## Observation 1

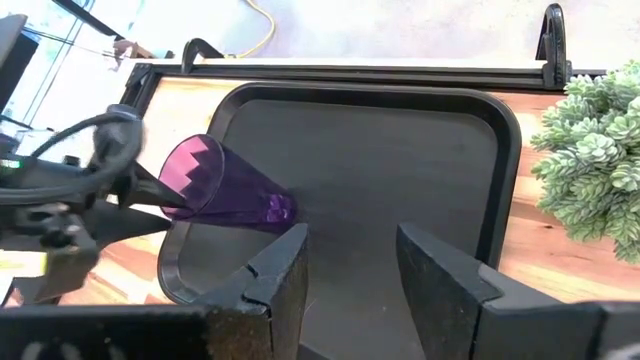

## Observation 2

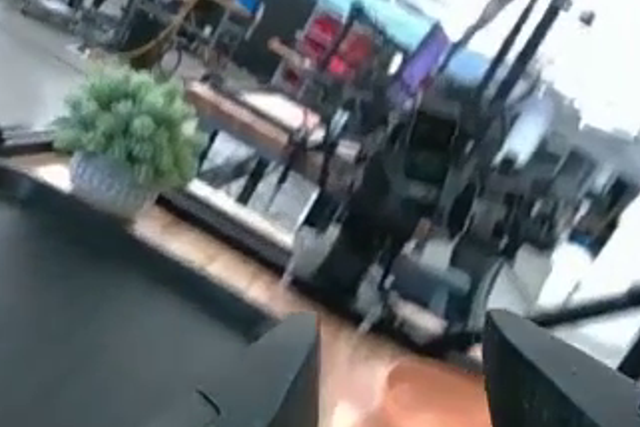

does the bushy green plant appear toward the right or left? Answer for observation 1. right
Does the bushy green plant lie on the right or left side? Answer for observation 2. left
